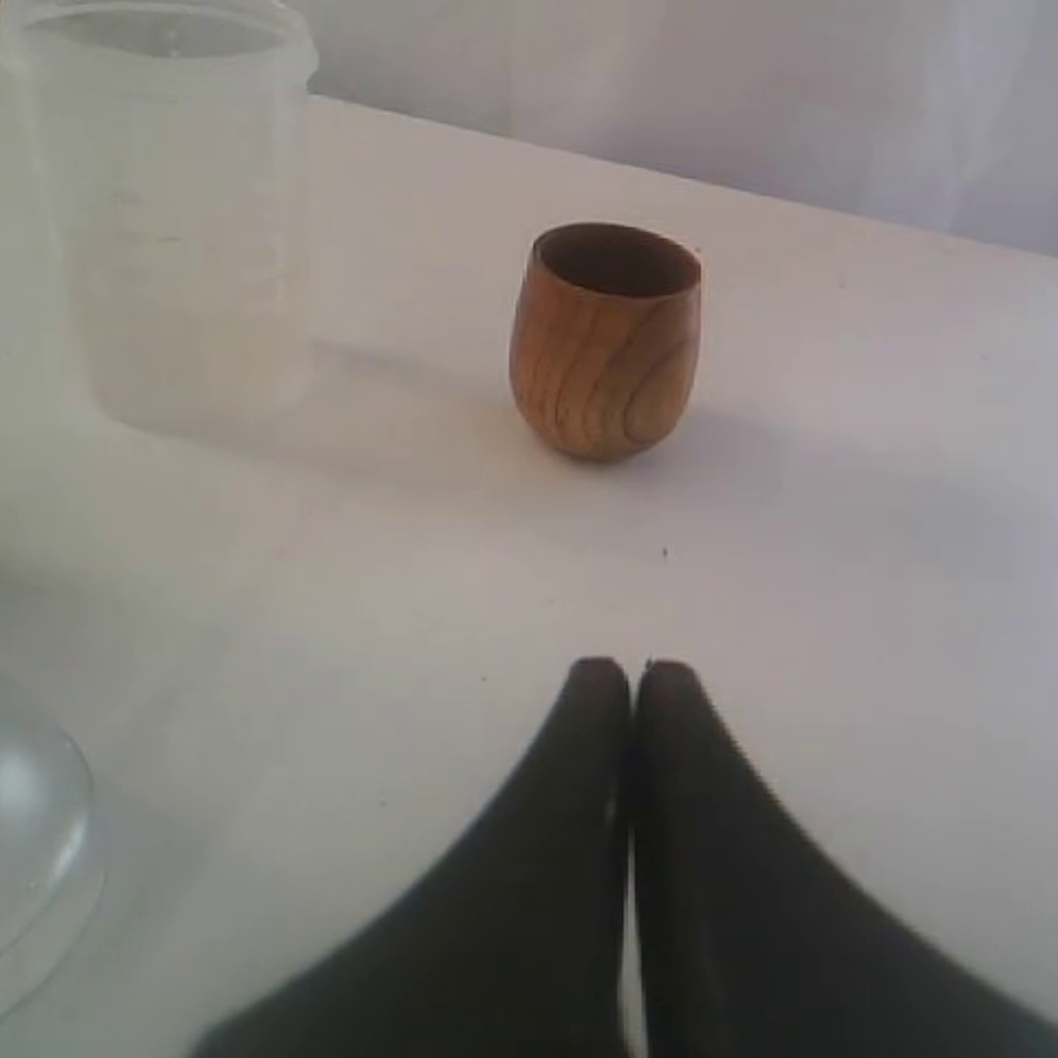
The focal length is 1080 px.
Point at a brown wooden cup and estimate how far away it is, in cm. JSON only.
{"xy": [605, 338], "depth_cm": 39.6}
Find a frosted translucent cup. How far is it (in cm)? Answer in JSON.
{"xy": [168, 199], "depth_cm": 36.7}
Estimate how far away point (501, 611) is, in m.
0.366
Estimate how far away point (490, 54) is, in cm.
73.8
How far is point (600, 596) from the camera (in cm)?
37.9
